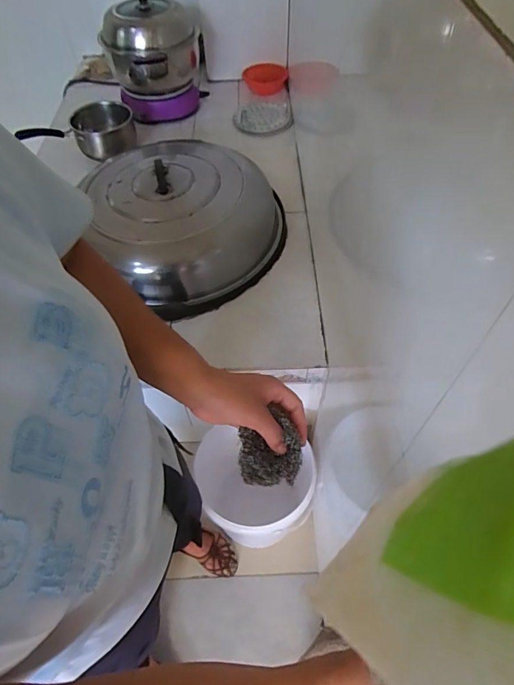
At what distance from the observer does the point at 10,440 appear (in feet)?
0.727

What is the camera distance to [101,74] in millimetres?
1569

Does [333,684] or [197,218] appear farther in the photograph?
[197,218]

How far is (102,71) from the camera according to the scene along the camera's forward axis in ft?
5.134

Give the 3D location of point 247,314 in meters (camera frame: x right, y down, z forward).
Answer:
(-0.021, -0.065, 0.988)

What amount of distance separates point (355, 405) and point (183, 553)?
638 mm

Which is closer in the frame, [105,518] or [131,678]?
[131,678]

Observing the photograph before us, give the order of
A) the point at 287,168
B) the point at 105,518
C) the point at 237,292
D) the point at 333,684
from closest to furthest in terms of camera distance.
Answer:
the point at 333,684
the point at 105,518
the point at 237,292
the point at 287,168

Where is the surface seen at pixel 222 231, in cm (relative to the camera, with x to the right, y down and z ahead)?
(-8.1, -25.9, 100.1)

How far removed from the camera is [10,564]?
0.694 ft

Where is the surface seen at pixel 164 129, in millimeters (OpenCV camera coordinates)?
(-310, -709, 1439)

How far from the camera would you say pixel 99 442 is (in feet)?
0.918

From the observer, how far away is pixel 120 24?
1.221m

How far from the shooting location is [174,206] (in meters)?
0.963

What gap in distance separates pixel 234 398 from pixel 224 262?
653mm

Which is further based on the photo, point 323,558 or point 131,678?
point 323,558

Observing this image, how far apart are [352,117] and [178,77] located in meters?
0.558

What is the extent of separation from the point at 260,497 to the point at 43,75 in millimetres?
1714

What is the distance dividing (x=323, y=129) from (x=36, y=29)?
1128mm

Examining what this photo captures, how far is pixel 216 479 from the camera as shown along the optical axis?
105.2 centimetres

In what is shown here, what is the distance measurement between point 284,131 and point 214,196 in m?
0.511

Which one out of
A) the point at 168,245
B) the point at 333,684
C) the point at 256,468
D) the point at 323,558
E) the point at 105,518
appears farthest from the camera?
the point at 323,558

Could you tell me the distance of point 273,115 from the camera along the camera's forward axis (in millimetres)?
1411
